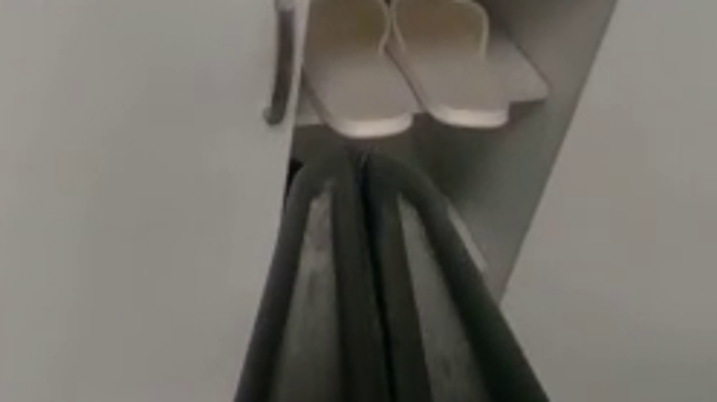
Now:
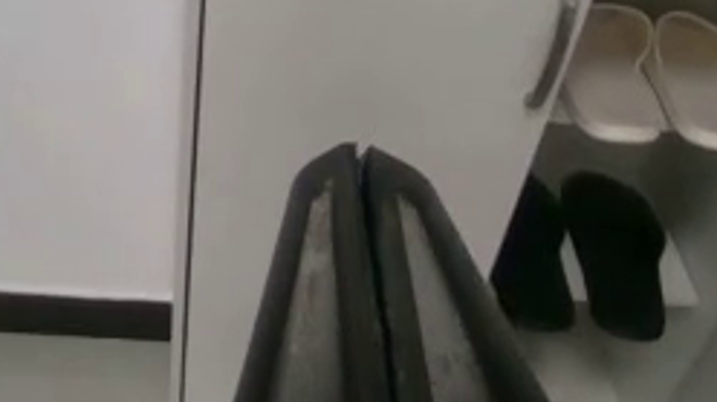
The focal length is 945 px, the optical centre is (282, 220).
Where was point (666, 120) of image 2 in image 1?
[417, 102]
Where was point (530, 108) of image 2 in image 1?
[271, 123]
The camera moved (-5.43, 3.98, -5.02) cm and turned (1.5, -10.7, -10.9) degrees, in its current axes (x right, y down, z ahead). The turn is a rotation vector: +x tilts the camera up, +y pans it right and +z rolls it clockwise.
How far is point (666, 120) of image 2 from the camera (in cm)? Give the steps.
Same point in image 1: (417, 102)
Lens distortion: small
Corrected for the turn = (417, 102) rotated by (-1.5, 10.7, 10.9) degrees = (621, 168)
Shift in y = 168 - 120 = 48 px
Pixels from centre = 168 - 220 = -52 px
Depth = (focal length * move down - pixels from centre * move ahead) / shift = (945 * 3.98 - (-52) * (-5.02)) / 48 = (3761.1 - 261.04) / 48 = 3500.06 / 48 = 72.9 cm
